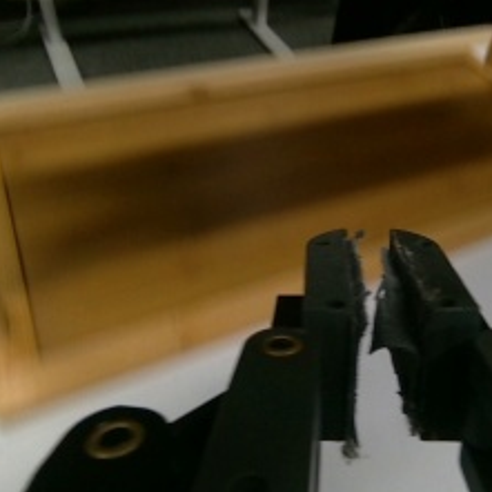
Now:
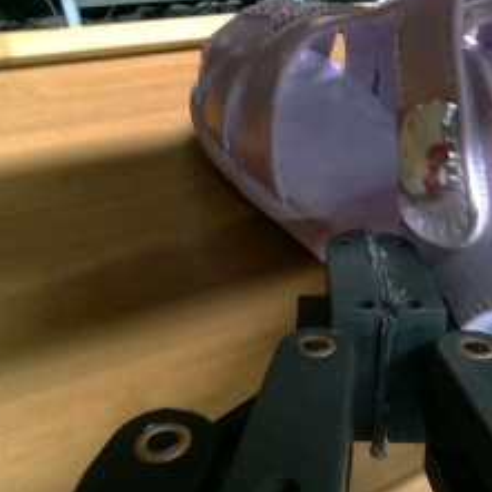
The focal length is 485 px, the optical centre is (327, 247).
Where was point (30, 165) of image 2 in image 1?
out of view
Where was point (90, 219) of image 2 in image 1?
out of view
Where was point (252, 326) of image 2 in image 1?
out of view
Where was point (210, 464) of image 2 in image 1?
on the gripper
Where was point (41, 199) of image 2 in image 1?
out of view
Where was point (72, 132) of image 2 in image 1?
out of view
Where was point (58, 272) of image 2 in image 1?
out of view
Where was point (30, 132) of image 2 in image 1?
out of view
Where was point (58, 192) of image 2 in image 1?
out of view
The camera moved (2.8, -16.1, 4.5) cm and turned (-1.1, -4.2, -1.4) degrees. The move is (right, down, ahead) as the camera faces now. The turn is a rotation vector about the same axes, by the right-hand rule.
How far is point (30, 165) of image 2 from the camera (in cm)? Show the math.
Match in image 1: out of view, so can't triangulate
Depth by eye ≈ 14.8 cm
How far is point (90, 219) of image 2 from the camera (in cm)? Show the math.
Match in image 1: out of view, so can't triangulate
Depth by eye ≈ 13.7 cm
